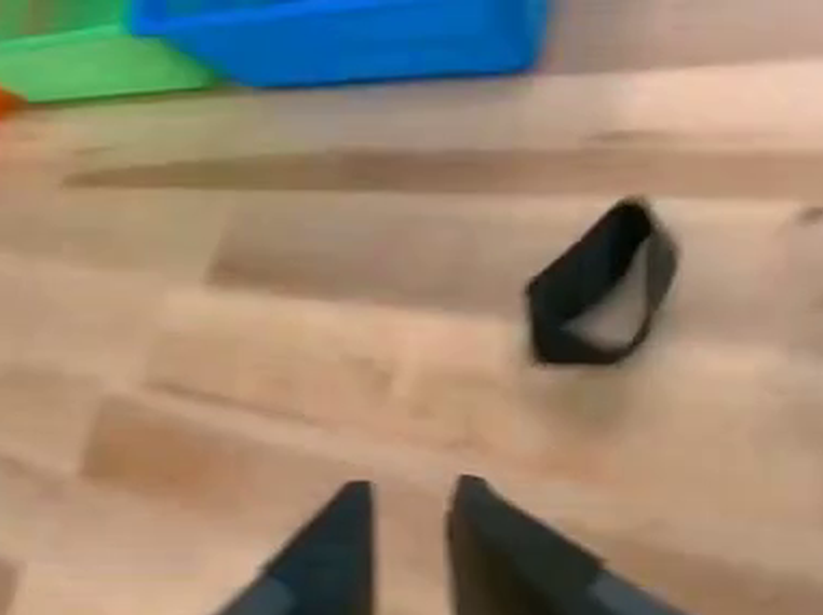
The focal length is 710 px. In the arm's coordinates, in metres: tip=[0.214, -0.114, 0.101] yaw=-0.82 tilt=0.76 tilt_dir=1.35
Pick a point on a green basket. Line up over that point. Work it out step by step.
Green basket: at (52, 50)
Spot straight below the gripper: (574, 538)
Gap right in the image ≈ -0.182 m
Gap up in the image ≈ 0.197 m
Image right, in the arm's axes = (cos(yaw), sin(yaw)) = (cos(-0.82), sin(-0.82)) = (0.682, -0.731)
Image up, in the arm's axes = (-sin(yaw), cos(yaw)) = (0.731, 0.682)
Move = gap right * image right + gap up * image up = -0.182 * (0.682, -0.731) + 0.197 * (0.731, 0.682) = (0.020, 0.267) m
Goal = tip + move = (0.214, -0.114) + (0.020, 0.267) = (0.234, 0.153) m
Distance to move = sqrt(0.020^2 + 0.267^2) = 0.268 m
Already lined up (within 0.02 m)? 0.268 >= 0.02, so no
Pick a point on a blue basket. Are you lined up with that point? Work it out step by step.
Blue basket: at (275, 42)
Spot straight below the gripper: (574, 538)
Gap right in the image ≈ -0.079 m
Gap up in the image ≈ 0.168 m
Image right, in the arm's axes = (cos(yaw), sin(yaw)) = (cos(-0.82), sin(-0.82)) = (0.682, -0.731)
Image up, in the arm's axes = (-sin(yaw), cos(yaw)) = (0.731, 0.682)
Move = gap right * image right + gap up * image up = -0.079 * (0.682, -0.731) + 0.168 * (0.731, 0.682) = (0.069, 0.172) m
Goal = tip + move = (0.214, -0.114) + (0.069, 0.172) = (0.283, 0.058) m
Distance to move = sqrt(0.069^2 + 0.172^2) = 0.185 m
Lined up (within 0.02 m)? 0.185 >= 0.02, so no
